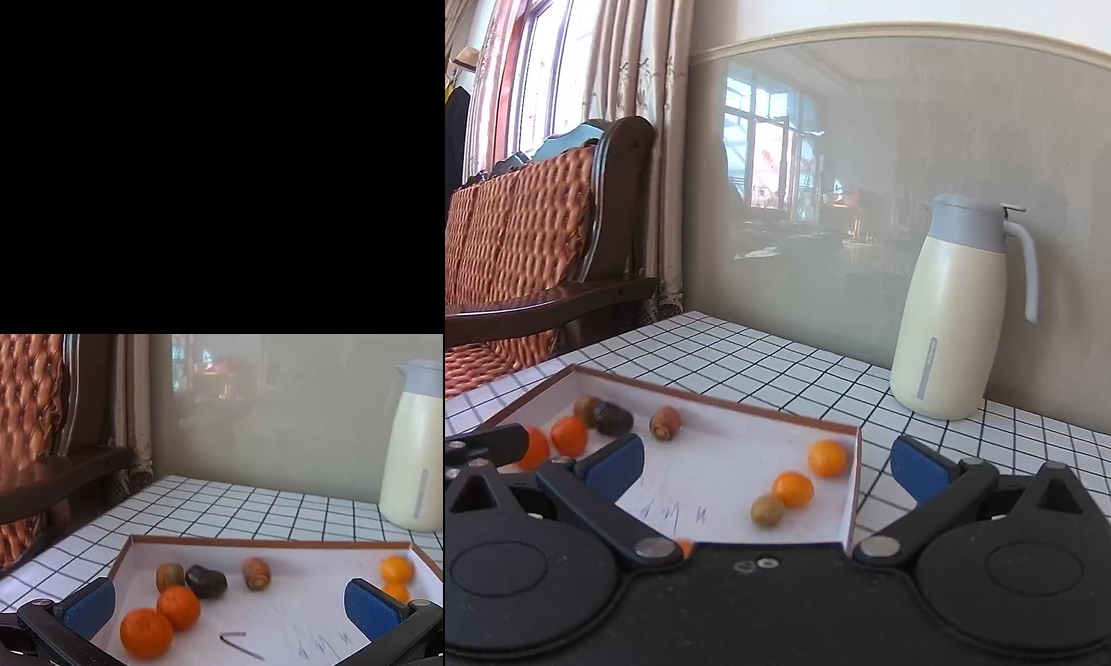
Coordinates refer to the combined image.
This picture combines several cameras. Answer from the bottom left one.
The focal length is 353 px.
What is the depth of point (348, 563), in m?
0.388
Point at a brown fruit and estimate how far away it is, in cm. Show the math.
Pixel: (256, 572)
Endpoints: (251, 557), (262, 590)
Span in pixels = sqrt((262 - 251)**2 + (590 - 557)**2) = 35 px
Actual span ~ 3.7 cm
Depth = focal length * actual span / span in pixels = 353 * 3.7 / 35 = 37.3 cm
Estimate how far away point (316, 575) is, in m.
0.390
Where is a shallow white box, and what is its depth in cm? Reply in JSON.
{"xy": [269, 544], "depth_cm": 38.2}
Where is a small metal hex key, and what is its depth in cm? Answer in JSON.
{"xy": [245, 649], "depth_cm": 28.4}
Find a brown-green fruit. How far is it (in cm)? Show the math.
Pixel: (169, 576)
Endpoints: (155, 580), (184, 571)
Span in pixels = sqrt((184 - 155)**2 + (580 - 571)**2) = 30 px
Actual span ~ 3.1 cm
Depth = focal length * actual span / span in pixels = 353 * 3.1 / 30 = 36.5 cm
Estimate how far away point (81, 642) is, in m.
0.074
